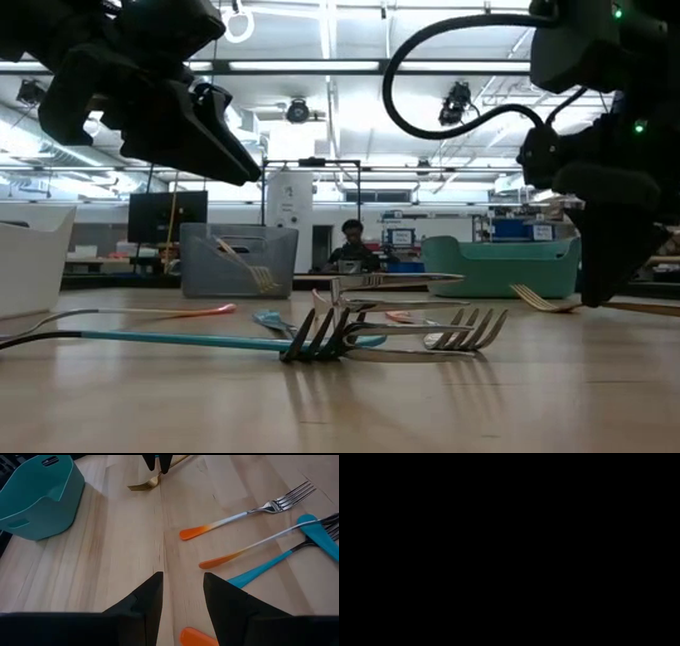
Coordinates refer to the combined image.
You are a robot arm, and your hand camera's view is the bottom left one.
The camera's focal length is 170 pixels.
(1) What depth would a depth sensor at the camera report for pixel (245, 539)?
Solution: roughly 21.8 cm
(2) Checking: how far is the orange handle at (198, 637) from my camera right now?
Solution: roughly 17.9 cm
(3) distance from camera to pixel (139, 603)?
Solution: roughly 6.6 cm
